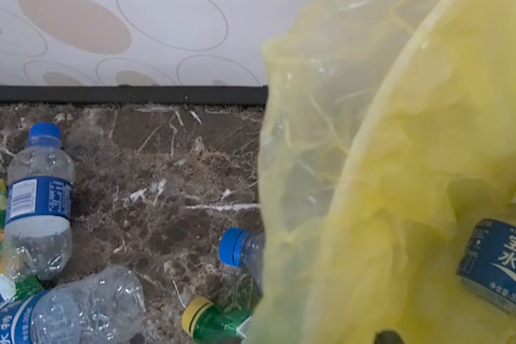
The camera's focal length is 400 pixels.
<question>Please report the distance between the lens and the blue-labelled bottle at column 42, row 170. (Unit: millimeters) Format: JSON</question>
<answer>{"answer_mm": 419}</answer>
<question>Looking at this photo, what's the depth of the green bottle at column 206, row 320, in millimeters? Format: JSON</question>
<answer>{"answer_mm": 348}</answer>
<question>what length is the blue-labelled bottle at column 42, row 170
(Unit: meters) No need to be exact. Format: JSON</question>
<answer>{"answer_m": 0.16}</answer>
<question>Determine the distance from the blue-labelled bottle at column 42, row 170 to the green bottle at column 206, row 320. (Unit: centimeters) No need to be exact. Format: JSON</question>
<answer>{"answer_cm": 23}</answer>
